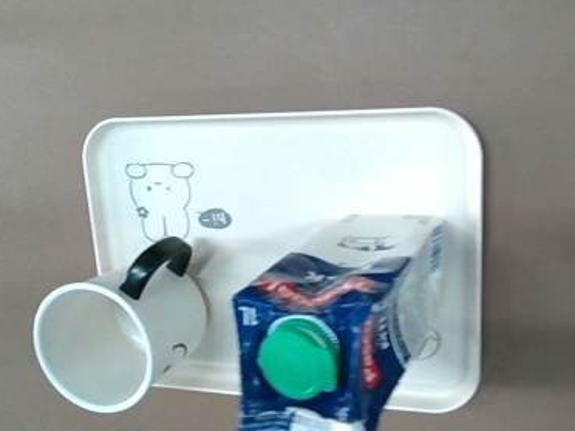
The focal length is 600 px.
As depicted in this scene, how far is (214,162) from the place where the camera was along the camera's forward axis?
465 mm

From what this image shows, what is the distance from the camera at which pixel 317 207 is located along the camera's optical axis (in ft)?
1.44

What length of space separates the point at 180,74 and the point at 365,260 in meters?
0.23

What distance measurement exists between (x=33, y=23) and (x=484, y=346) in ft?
1.41

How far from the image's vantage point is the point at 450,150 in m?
0.40

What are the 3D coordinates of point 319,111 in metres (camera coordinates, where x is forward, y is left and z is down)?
(0.424, -0.023, -0.073)

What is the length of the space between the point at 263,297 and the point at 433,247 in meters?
0.15

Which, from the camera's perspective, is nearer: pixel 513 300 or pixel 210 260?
pixel 513 300

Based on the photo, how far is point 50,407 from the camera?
57.6 cm

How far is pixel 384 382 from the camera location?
0.28 m

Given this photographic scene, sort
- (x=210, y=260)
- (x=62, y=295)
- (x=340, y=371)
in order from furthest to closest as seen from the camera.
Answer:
(x=210, y=260)
(x=62, y=295)
(x=340, y=371)

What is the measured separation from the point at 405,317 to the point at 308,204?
15.5 cm

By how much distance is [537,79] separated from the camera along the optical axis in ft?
1.22

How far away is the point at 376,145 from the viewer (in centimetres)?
41.5

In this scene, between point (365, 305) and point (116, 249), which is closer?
point (365, 305)

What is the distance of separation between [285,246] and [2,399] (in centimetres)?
33.7

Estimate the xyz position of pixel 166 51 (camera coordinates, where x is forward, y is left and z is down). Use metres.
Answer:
(0.465, 0.089, -0.122)

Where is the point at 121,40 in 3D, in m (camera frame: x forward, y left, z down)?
(0.478, 0.124, -0.133)

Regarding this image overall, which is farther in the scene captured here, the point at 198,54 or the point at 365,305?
the point at 198,54

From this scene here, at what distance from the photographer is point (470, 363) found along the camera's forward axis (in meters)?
0.41

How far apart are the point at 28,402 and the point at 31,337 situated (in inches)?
2.64

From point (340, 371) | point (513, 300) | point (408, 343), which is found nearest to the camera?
point (340, 371)

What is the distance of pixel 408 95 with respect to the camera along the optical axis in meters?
0.40
